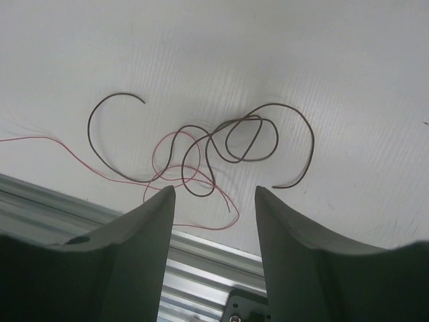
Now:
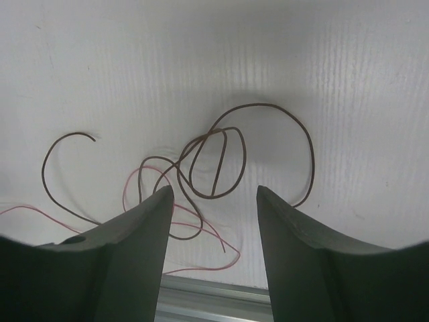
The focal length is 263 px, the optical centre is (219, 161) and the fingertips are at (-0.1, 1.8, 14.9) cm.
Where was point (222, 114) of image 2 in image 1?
[260, 106]
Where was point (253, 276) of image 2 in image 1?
[245, 237]
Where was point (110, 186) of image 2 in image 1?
[145, 142]
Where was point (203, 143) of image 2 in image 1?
[237, 124]
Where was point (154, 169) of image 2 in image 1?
[189, 135]
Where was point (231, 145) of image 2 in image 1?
[262, 133]
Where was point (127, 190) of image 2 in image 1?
[158, 149]
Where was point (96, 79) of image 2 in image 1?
[165, 54]
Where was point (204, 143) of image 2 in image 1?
[238, 124]
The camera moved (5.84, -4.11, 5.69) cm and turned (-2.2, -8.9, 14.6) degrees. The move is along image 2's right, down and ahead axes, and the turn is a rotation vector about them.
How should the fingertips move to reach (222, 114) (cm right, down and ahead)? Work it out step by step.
In image 1: (260, 106)
Lens distortion: small
Without the rotation = (260, 106) rotated by (2.2, 8.9, -14.6) degrees = (286, 79)
Parallax in x = 286 - 222 = 64 px
Pixels from centre = 286 - 219 = 67 px
Depth = (focal length * move right - pixels from centre * move ahead) / parallax = (263 * 5.84 - 67 * 5.69) / 64 = (1535.92 - 381.23) / 64 = 1154.69 / 64 = 18.0 cm
Right of the camera = (x - centre x) * depth / focal length = (222 - 219) * 18.0 / 263 = 0.2 cm
Down from the camera = (y - centre y) * depth / focal length = (114 - 161) * 18.0 / 263 = -3.2 cm
From the fingertips = (right, down, depth) - fingertips = (0.2, -3.2, 18.0) - (-0.1, 1.8, 14.9) = (0.3, -5.0, 3.1) cm
Between the fingers? no
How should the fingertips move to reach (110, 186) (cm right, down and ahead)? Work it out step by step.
In image 1: (145, 142)
Lens distortion: small
Without the rotation = (145, 142) rotated by (2.2, 8.9, -14.6) degrees = (183, 146)
Parallax in x = 183 - 110 = 73 px
Pixels from centre = 183 - 219 = -36 px
Depth = (focal length * move right - pixels from centre * move ahead) / parallax = (263 * 5.84 - (-36) * 5.69) / 73 = (1535.92 - (-204.84)) / 73 = 1740.76 / 73 = 23.8 cm
Right of the camera = (x - centre x) * depth / focal length = (110 - 219) * 23.8 / 263 = -9.9 cm
Down from the camera = (y - centre y) * depth / focal length = (186 - 161) * 23.8 / 263 = 2.3 cm
From the fingertips = (right, down, depth) - fingertips = (-9.9, 2.3, 23.8) - (-0.1, 1.8, 14.9) = (-9.8, 0.5, 8.9) cm
Between the fingers? no
